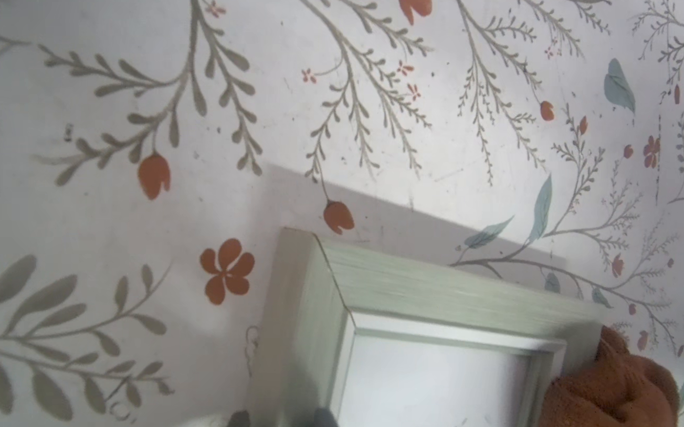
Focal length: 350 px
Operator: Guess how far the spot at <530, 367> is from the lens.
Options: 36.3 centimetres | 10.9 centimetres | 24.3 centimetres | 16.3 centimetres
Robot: 16.3 centimetres
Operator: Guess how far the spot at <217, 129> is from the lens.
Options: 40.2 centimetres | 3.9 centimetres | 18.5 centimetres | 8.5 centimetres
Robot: 8.5 centimetres
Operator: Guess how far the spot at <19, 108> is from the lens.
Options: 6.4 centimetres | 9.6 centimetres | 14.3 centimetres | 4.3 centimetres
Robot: 6.4 centimetres
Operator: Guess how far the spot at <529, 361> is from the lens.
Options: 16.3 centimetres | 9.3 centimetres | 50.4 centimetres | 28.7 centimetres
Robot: 16.3 centimetres
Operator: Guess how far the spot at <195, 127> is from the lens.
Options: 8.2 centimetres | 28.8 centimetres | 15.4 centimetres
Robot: 8.2 centimetres
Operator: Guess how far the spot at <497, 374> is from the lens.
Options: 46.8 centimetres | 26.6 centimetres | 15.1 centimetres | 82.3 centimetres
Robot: 15.1 centimetres
